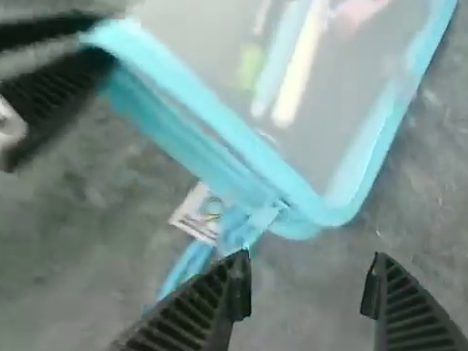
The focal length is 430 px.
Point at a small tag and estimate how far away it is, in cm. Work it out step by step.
Position in the image: (197, 216)
Edge pixels: (183, 201), (220, 222)
Span in pixels = √((220 - 183)² + (222 - 201)²) = 43 px
Real span ≈ 2.4 cm
Depth = focal length × real span / span in pixels = 430 × 2.4 / 43 = 24.0 cm
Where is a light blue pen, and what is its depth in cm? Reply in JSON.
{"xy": [261, 102], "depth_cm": 17.8}
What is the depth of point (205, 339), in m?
0.10
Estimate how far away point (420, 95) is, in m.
0.28
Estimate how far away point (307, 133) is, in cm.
18.8
